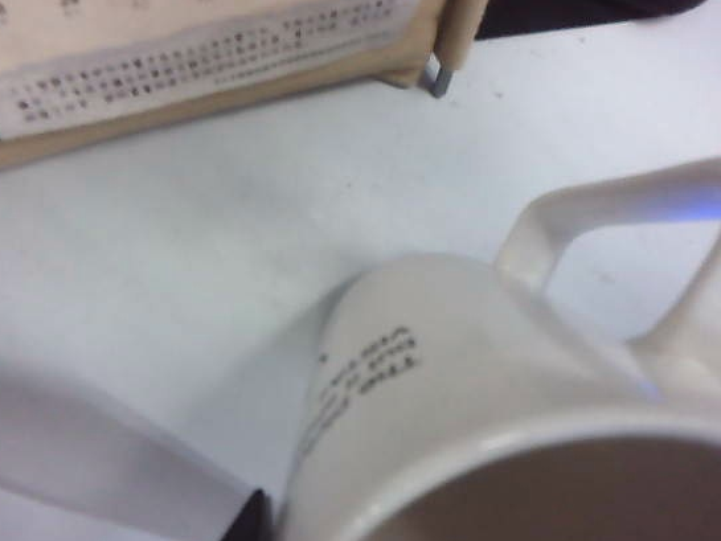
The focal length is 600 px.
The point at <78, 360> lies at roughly 6.7 in from the camera.
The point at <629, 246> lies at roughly 8.8 in from the camera.
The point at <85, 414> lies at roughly 6.6 in from the camera.
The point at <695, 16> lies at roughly 9.6 in from the camera.
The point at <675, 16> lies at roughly 9.5 in from the camera.
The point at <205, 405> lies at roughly 7.0 in from the camera.
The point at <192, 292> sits 7.1 in from the camera.
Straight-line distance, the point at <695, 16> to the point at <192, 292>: 8.9 in.
